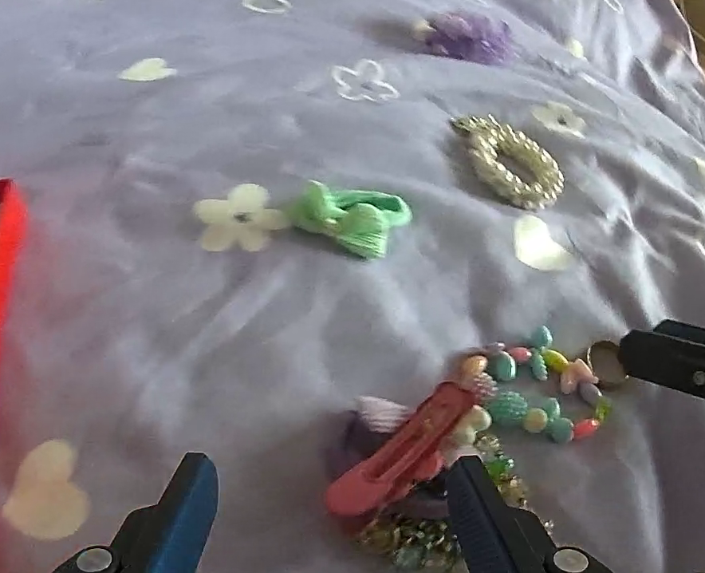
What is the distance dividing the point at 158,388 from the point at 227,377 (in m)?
0.026

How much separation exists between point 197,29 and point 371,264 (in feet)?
0.821

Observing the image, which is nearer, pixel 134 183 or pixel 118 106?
pixel 134 183

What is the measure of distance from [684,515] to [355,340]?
15.3 centimetres

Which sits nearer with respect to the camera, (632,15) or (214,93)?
(214,93)

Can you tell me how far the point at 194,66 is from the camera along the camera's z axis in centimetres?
29.3

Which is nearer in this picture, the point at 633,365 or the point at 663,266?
the point at 633,365

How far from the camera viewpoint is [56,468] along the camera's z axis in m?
0.143

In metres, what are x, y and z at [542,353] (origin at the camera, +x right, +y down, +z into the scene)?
(0.080, 0.027, 0.196)

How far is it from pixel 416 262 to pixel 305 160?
0.081 metres

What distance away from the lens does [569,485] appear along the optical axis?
15.7 cm

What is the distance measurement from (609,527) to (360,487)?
9.5cm

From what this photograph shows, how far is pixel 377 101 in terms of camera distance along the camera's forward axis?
0.964 ft

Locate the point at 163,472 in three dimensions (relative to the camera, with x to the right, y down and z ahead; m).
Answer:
(-0.063, 0.061, 0.147)

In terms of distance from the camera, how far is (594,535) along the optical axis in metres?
0.142

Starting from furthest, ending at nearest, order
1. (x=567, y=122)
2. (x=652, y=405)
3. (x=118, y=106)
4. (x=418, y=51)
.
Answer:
(x=418, y=51), (x=567, y=122), (x=118, y=106), (x=652, y=405)

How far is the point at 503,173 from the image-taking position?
258 mm

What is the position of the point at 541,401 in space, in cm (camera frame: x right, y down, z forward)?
(7.5, 4.4, 18.1)

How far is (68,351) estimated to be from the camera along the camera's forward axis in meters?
0.173

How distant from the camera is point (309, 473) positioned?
15.4 centimetres

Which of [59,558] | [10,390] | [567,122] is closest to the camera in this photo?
[59,558]

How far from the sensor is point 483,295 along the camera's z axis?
0.213 metres

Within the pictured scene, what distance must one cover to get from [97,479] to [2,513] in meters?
0.041
